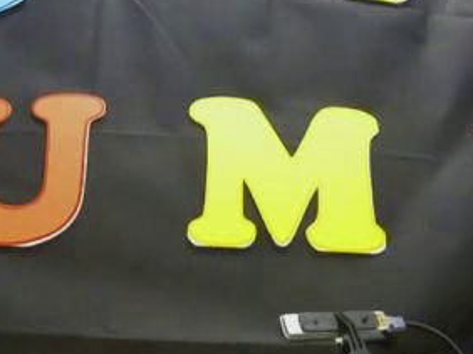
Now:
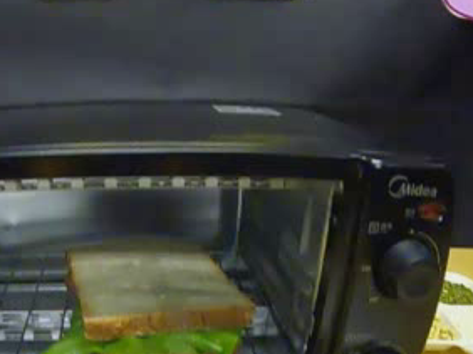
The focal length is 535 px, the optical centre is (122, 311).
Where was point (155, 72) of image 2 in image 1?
[275, 317]
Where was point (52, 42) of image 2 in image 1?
[197, 288]
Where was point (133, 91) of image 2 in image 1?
[258, 331]
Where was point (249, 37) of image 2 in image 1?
[343, 289]
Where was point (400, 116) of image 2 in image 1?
[450, 344]
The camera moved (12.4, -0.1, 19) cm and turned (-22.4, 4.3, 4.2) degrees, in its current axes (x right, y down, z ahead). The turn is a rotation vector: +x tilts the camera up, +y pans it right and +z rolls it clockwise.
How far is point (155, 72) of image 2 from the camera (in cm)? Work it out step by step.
In image 1: (275, 317)
Lens distortion: too large to triangulate
Estimated depth ≈ 54.8 cm
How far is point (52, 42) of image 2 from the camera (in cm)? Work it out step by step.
In image 1: (197, 288)
Lens distortion: too large to triangulate
Estimated depth ≈ 53.1 cm
